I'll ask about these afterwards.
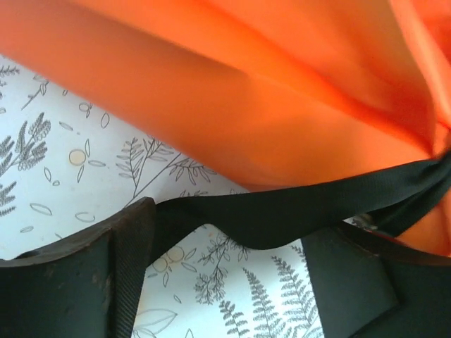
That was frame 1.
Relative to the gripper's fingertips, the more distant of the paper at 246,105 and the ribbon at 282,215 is the paper.
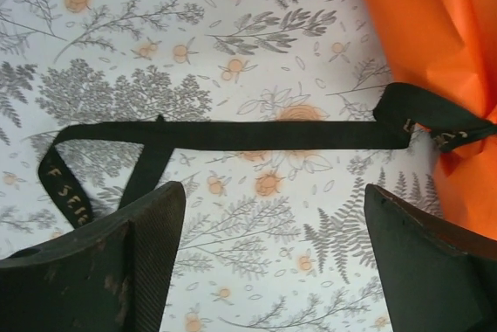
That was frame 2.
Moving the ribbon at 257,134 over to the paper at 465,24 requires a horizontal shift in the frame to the right.
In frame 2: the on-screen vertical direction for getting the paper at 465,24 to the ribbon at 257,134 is down
